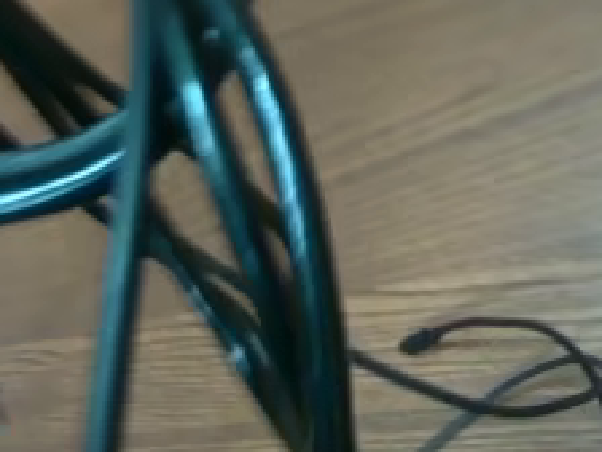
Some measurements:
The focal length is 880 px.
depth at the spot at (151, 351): 61 cm
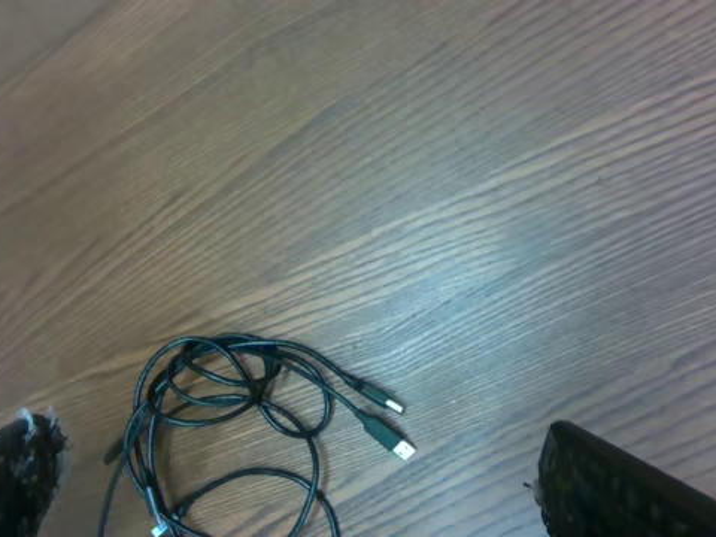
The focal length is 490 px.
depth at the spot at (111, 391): 42 cm
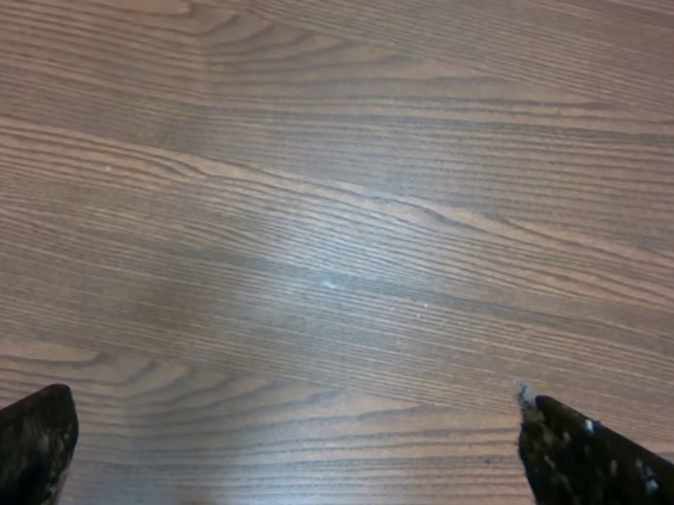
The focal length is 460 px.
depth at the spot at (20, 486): 8 cm
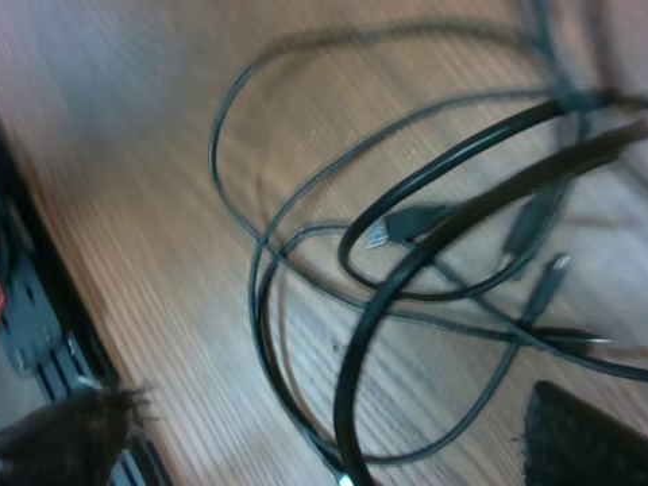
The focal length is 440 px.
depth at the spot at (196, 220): 31 cm
